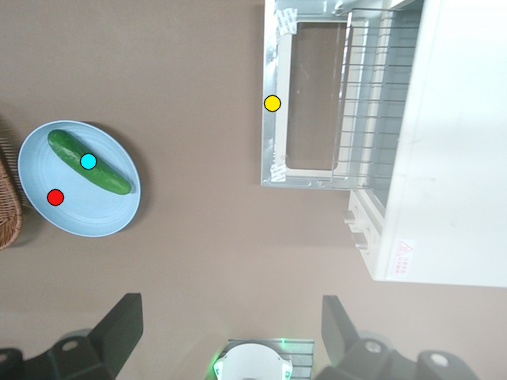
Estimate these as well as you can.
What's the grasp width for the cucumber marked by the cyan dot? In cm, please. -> 4.4 cm.
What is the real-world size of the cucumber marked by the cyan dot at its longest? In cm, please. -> 15.8 cm.
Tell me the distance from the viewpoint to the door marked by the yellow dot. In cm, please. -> 48.0 cm.
